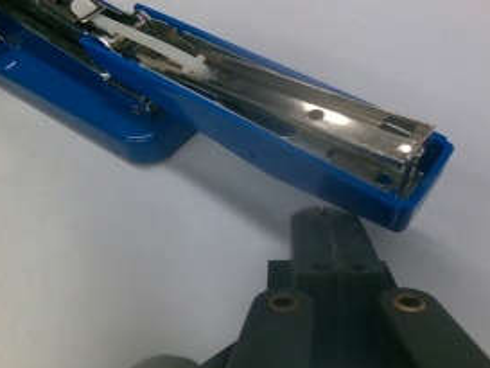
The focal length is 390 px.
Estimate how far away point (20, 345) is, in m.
0.104
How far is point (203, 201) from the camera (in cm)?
12.6
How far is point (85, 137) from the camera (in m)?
0.142
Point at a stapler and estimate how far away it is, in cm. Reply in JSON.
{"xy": [246, 126], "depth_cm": 10.0}
